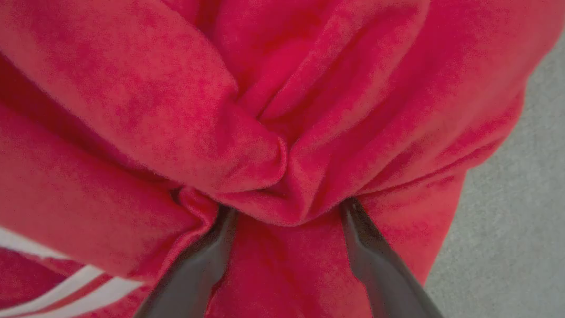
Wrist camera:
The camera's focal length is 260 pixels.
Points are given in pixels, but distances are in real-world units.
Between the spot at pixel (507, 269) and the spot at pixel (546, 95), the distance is 9.2 centimetres.
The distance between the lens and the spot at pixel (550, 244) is 13.7 centimetres.
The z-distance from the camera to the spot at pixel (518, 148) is 11.0 centimetres.
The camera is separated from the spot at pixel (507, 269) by 13.2 centimetres.
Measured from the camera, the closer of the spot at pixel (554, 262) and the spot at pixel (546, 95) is the spot at pixel (546, 95).
